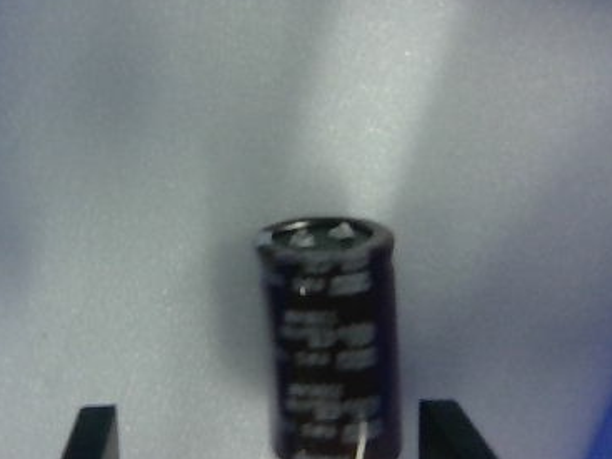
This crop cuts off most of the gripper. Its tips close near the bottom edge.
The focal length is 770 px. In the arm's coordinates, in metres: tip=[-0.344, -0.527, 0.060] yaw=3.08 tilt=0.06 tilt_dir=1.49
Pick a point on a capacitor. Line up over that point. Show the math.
Capacitor: pixel (326, 264)
Spot straight below the gripper: (259, 387)
Offset right in the picture ≈ 0.014 m
Offset up in the picture ≈ 0.033 m
Picture right, in the arm's axes = (cos(yaw), sin(yaw)) = (cos(3.08), sin(3.08)) = (-0.998, 0.062)
Picture up, in the arm's axes = (-sin(yaw), cos(yaw)) = (-0.062, -0.998)
Move = offset right × picture right + offset up × picture up = 0.014 × (-0.998, 0.062) + 0.033 × (-0.062, -0.998) = (-0.016, -0.032) m
New position = tip + move = (-0.344, -0.527) + (-0.016, -0.032) = (-0.360, -0.559) m
Distance to move = √((-0.016)² + (-0.032)²) = 0.036 m
Lined up to begin with (within 0.02 m)? 0.036 ≥ 0.02, so no
